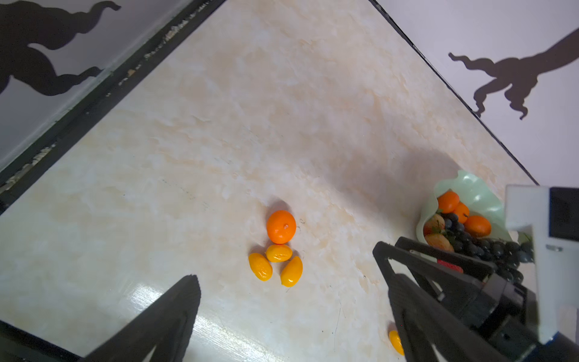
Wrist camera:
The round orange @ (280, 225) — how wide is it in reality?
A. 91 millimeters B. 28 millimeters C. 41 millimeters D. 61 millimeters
C.
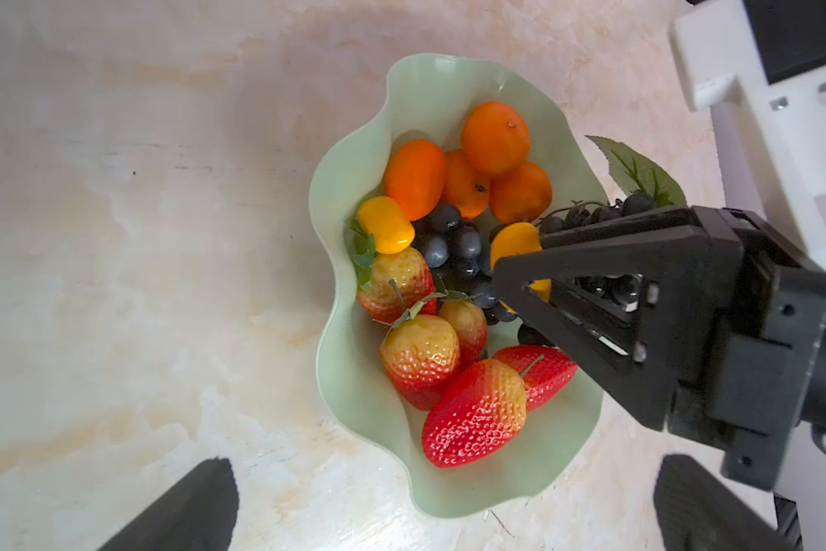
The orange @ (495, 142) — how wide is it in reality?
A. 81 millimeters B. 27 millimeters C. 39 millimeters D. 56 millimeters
C.
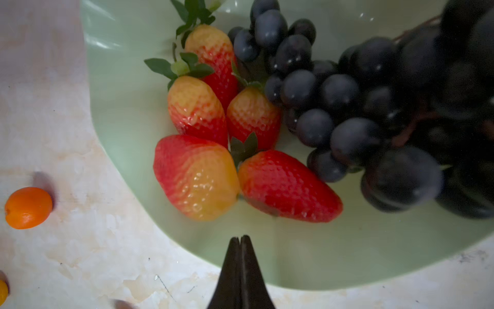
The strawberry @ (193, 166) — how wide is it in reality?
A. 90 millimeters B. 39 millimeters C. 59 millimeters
B.
